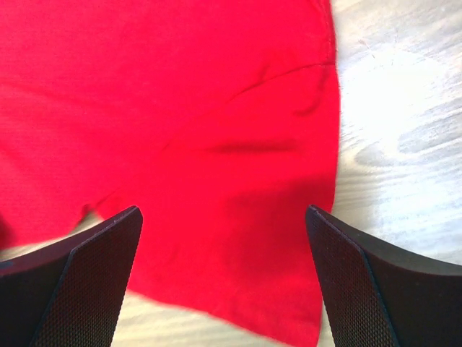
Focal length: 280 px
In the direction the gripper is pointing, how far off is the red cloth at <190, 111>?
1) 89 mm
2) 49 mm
1
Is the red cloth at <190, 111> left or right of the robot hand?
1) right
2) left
2
